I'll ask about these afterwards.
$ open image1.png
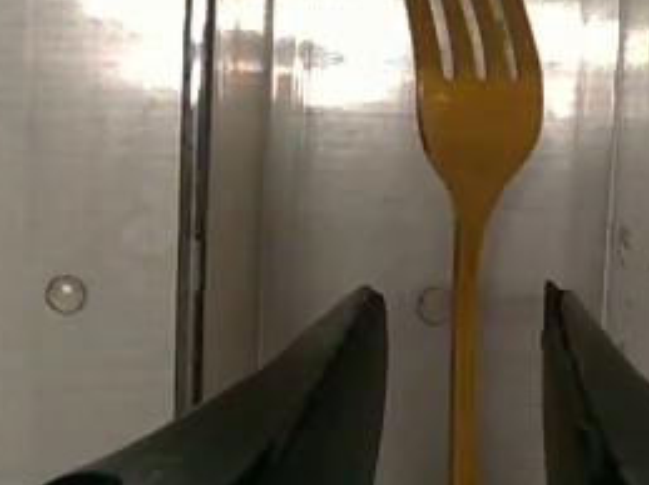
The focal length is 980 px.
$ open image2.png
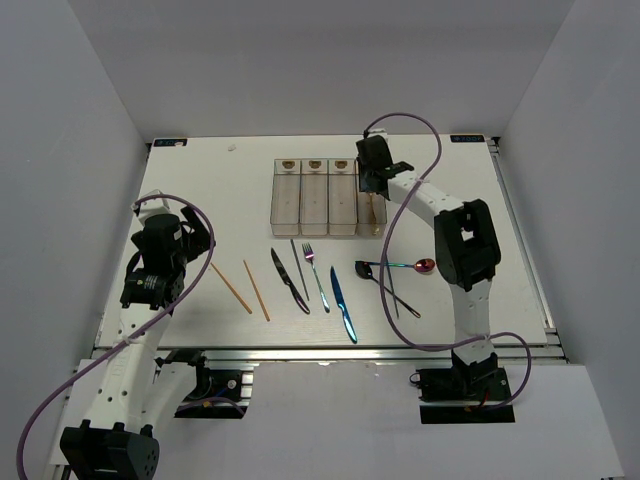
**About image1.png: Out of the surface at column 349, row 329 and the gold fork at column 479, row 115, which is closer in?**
the surface at column 349, row 329

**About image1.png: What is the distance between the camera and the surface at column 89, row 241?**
22.1 cm

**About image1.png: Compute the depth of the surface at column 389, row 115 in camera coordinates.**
21.1 cm

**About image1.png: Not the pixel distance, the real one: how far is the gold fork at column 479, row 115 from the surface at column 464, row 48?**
1.4 cm

